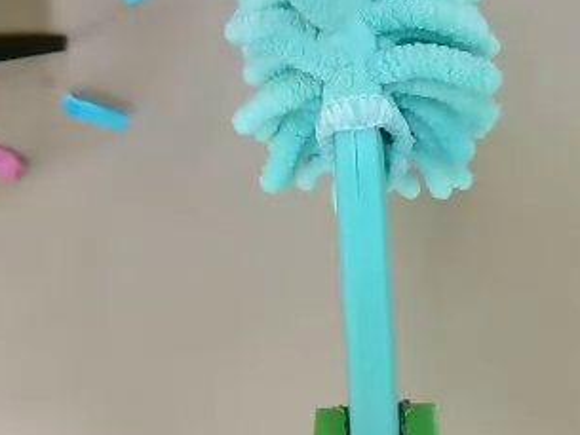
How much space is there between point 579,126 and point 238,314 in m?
0.250

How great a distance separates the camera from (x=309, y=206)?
42.9cm

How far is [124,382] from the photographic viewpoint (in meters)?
0.498

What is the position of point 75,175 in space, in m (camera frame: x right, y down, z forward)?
(-0.146, -0.029, 0.456)

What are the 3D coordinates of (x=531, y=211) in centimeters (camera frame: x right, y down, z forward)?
(14.6, -0.4, 40.3)

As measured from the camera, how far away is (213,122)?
1.398 feet

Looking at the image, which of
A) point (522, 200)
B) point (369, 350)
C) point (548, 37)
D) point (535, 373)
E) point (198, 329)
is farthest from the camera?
point (198, 329)

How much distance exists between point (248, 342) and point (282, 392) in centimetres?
4.4

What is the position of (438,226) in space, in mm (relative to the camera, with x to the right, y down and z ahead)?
(91, 6, 418)

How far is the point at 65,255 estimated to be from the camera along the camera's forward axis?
476 millimetres

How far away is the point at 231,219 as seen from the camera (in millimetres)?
443

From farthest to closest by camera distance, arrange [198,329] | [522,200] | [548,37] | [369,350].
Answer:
[198,329] → [522,200] → [548,37] → [369,350]

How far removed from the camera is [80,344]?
496 millimetres

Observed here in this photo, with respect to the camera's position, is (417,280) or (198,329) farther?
(198,329)

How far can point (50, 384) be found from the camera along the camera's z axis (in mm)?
514

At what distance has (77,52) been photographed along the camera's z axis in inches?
16.95

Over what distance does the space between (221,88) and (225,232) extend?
93 mm

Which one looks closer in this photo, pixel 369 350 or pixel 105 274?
pixel 369 350

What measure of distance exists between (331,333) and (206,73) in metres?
0.186

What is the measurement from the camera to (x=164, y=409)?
1.633 ft

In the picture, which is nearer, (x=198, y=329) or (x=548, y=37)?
(x=548, y=37)

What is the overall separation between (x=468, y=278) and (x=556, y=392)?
10.6 centimetres

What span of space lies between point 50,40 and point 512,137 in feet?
0.952
